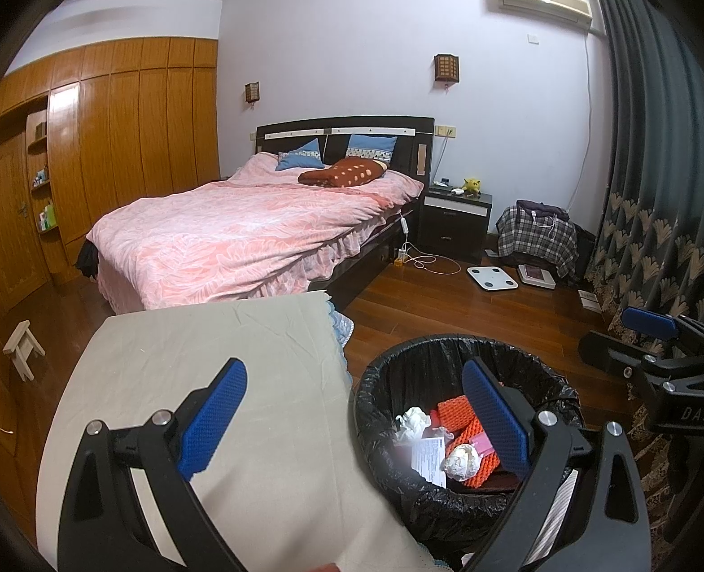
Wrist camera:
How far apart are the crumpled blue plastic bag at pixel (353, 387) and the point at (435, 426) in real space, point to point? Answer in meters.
I can't find the crumpled blue plastic bag in this picture.
Point to a cloth-covered desk.
(196, 351)
